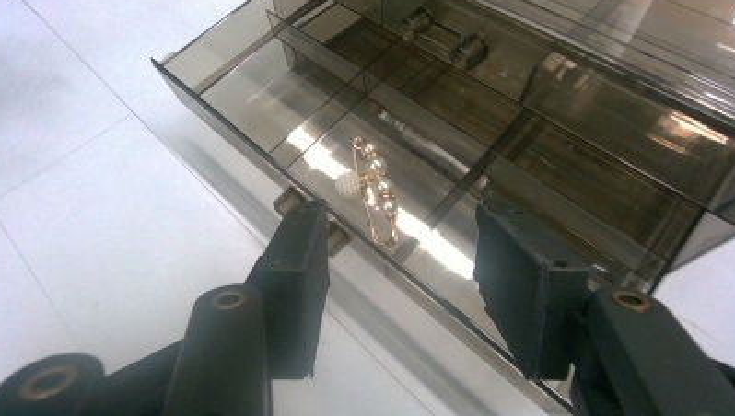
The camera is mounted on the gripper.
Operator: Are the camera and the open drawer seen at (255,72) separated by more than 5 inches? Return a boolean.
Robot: true
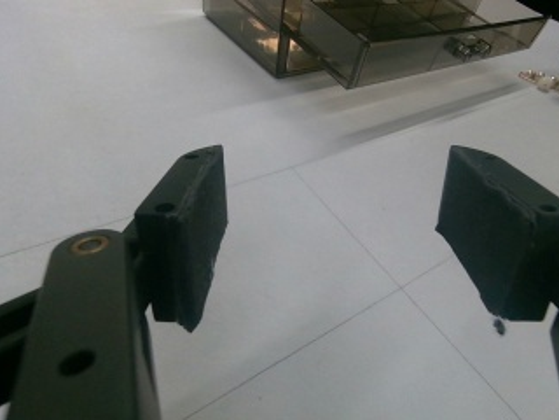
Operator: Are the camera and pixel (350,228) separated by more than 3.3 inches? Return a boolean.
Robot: true
